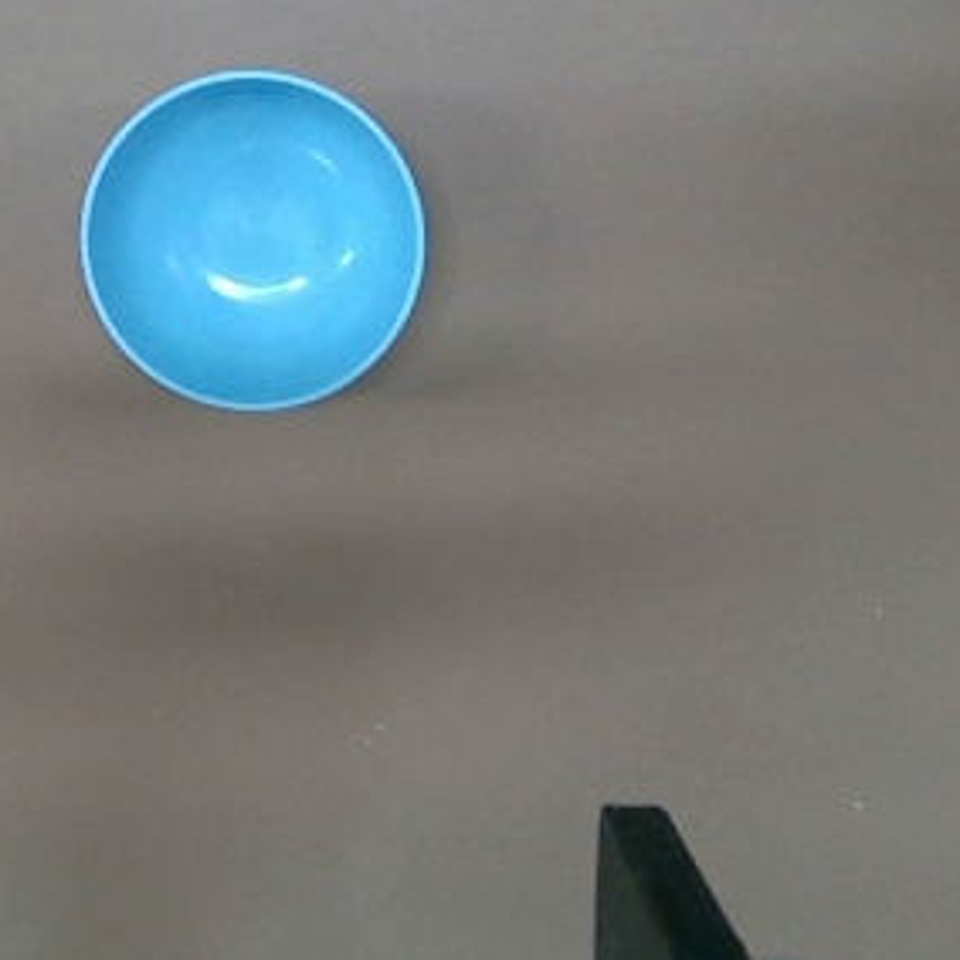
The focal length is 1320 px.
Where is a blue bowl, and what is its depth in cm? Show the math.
Position in the image: (256, 212)
Endpoints: (83, 240), (422, 240)
Size in pixels = 422 − 83 = 339 px
True size ≈ 13.4 cm
Distance from the camera = focal length × true size ÷ size in pixels = 1320 × 13.4 ÷ 339 = 52.2 cm
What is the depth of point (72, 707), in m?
0.612
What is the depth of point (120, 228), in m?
0.529
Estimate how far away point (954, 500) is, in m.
0.586
